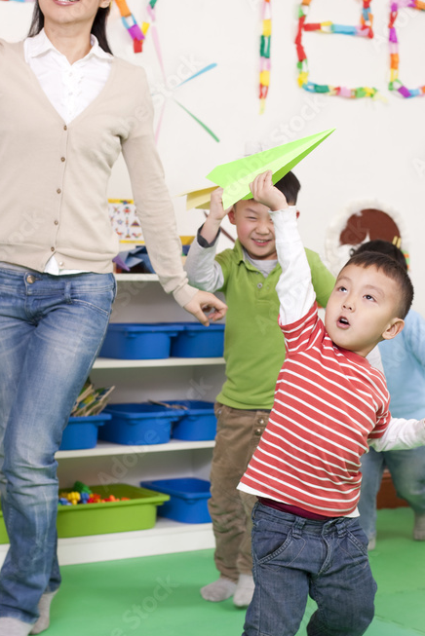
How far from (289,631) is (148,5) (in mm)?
2312

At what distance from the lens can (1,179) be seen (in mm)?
2272

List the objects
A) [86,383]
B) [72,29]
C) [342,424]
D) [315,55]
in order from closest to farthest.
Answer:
[342,424]
[72,29]
[86,383]
[315,55]

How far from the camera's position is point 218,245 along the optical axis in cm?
363

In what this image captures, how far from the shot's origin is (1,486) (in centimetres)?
233

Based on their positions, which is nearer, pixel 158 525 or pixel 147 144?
pixel 147 144

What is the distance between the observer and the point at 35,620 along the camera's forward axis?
2319mm

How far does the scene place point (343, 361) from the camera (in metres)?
1.97

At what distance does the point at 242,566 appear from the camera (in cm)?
268

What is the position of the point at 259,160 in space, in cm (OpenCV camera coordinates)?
(9, -30, 191)

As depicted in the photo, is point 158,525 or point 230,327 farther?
point 158,525

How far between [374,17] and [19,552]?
269 centimetres

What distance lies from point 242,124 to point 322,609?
6.96ft

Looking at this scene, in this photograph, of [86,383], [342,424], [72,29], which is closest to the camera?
[342,424]

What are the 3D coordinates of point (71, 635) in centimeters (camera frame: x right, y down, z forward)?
(-33, 75, 240)

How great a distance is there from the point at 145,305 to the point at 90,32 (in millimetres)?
1339

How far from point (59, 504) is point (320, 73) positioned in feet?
6.27

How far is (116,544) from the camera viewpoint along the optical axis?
126 inches

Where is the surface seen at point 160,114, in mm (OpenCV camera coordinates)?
(-181, -706, 3519)

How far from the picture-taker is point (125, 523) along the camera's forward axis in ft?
10.6

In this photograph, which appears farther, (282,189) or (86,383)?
(86,383)

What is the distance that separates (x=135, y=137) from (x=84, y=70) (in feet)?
0.65

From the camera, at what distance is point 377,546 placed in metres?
3.43
